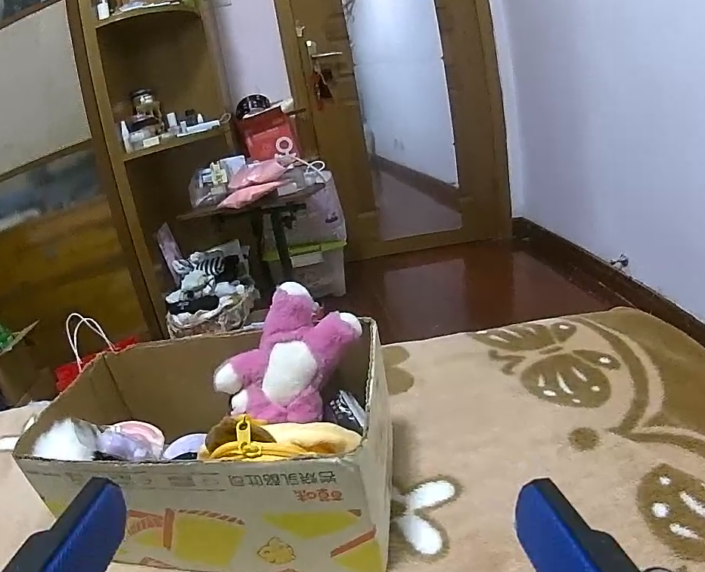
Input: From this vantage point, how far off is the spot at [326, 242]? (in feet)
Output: 5
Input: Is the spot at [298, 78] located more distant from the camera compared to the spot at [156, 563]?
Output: Yes
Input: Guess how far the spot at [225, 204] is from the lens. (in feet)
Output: 4
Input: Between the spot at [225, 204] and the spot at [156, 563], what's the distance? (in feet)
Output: 3
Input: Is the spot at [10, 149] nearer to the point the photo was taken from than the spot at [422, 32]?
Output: Yes
